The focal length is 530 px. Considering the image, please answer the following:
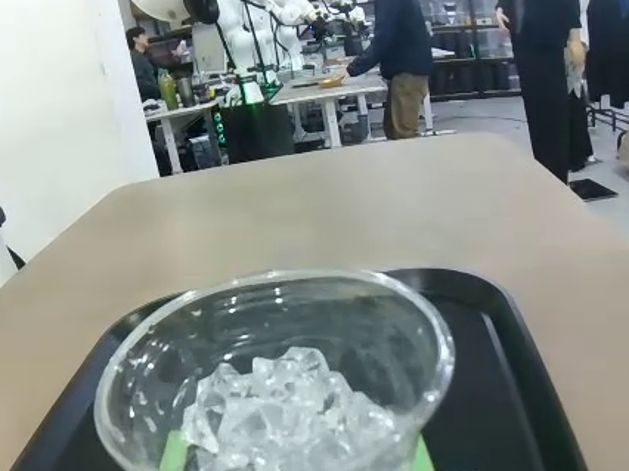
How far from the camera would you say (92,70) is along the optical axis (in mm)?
1526

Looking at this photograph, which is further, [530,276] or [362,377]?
[530,276]

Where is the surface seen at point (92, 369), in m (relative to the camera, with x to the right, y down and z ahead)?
(-0.137, 0.083, 0.299)

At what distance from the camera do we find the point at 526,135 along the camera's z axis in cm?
389.0

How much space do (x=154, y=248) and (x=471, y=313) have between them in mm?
317

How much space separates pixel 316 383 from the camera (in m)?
0.135

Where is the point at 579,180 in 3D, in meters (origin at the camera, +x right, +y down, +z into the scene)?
(1.659, -0.363, 3.017)

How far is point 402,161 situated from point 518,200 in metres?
0.193

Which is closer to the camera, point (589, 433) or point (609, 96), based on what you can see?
point (589, 433)

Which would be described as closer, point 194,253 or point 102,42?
point 194,253

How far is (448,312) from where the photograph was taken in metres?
0.323

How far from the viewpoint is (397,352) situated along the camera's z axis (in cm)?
13.5

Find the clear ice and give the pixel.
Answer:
[282,418]

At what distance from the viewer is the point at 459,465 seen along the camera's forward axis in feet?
0.691

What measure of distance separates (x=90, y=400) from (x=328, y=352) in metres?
0.203

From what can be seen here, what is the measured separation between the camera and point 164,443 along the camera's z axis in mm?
117

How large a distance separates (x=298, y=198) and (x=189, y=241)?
134 millimetres

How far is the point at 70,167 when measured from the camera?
163.0cm
